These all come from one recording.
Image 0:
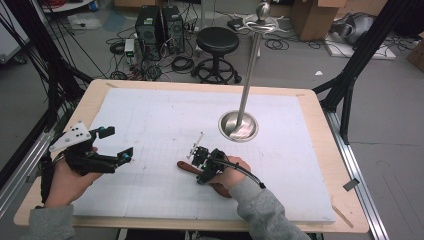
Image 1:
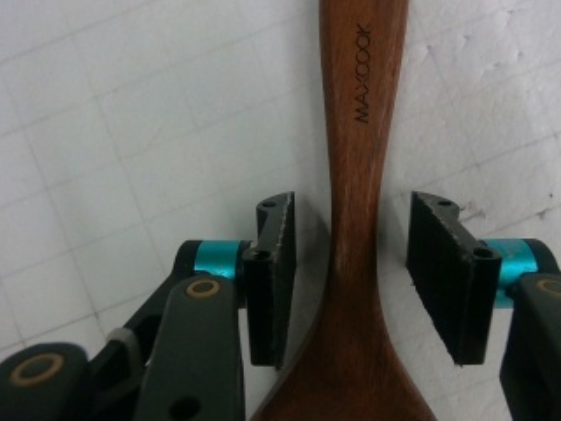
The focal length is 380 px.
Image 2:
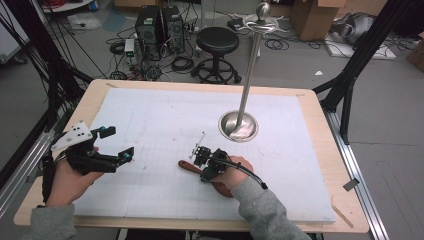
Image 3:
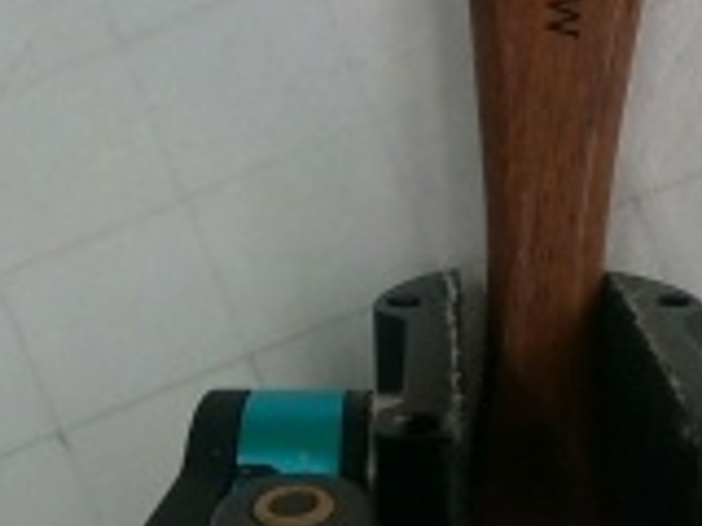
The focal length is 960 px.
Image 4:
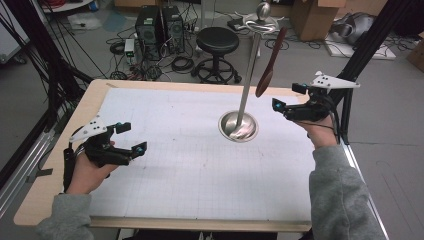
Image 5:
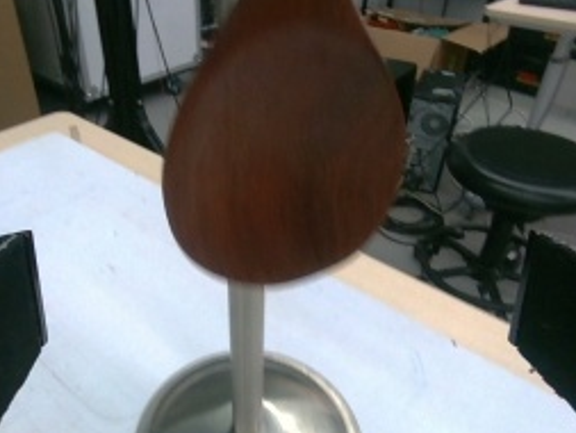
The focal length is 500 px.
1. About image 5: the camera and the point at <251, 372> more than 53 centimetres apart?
no
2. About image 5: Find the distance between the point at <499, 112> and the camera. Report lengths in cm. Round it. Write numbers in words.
two hundred forty-eight centimetres
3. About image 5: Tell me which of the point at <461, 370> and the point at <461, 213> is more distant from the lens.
the point at <461, 213>
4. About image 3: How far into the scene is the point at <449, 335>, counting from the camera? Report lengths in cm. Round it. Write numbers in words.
eight centimetres
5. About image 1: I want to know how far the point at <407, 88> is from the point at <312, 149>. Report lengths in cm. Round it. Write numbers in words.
three centimetres
